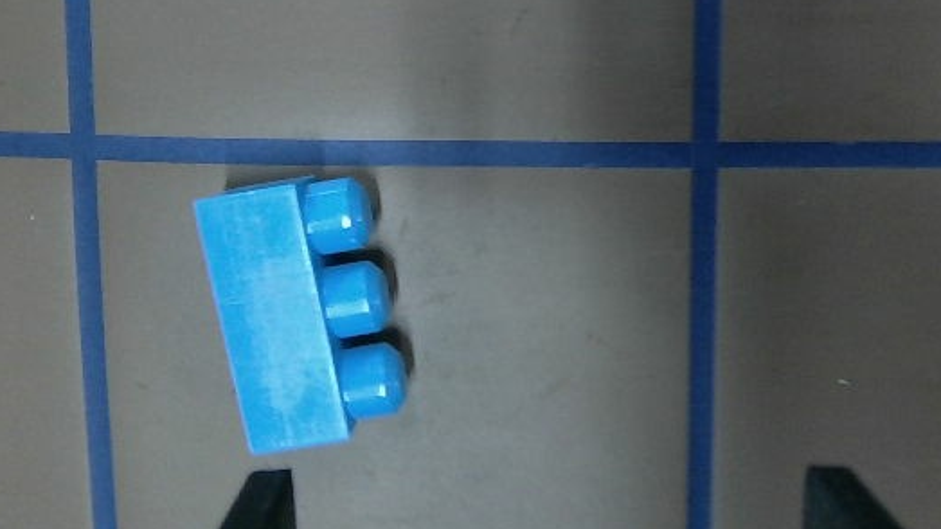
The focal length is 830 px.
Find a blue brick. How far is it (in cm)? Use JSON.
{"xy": [277, 322], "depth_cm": 29.3}
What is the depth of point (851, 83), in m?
0.312
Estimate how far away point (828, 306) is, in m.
0.321
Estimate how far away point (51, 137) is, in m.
0.322
